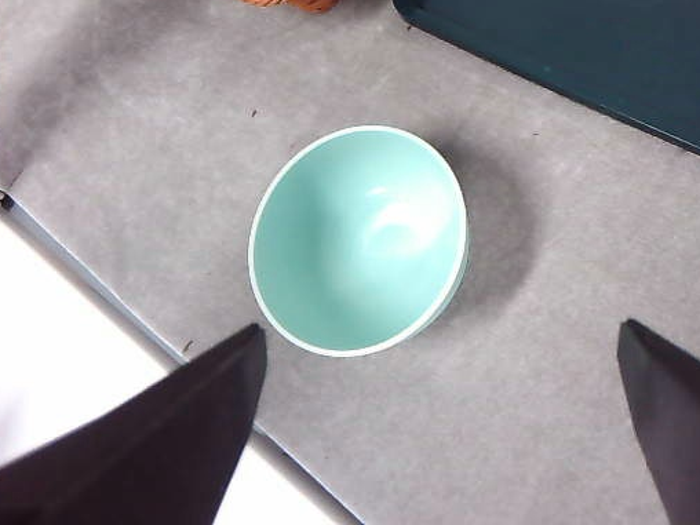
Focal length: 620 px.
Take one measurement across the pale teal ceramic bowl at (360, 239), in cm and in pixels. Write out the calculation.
Physical span ≈ 11.9 cm
Opposite edges: (348, 128), (367, 355)
Span in the image = √((367 - 348)² + (355 - 128)²) = 228 px
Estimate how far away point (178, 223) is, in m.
0.418
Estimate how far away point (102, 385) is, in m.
0.396
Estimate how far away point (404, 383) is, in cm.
33.8
